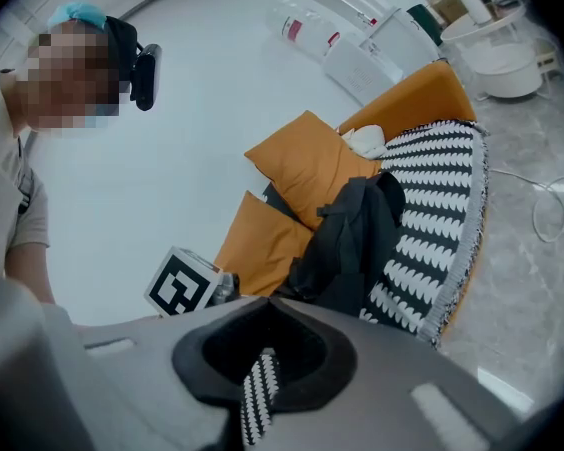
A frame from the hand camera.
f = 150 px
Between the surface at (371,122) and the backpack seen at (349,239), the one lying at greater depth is the surface at (371,122).
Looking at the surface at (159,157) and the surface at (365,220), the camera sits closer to the surface at (365,220).
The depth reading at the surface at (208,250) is 28 inches.
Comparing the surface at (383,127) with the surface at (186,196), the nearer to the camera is the surface at (383,127).
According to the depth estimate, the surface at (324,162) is 22 inches from the camera.
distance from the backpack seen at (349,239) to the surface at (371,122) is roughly 22 inches
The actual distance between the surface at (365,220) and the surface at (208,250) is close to 28 inches.
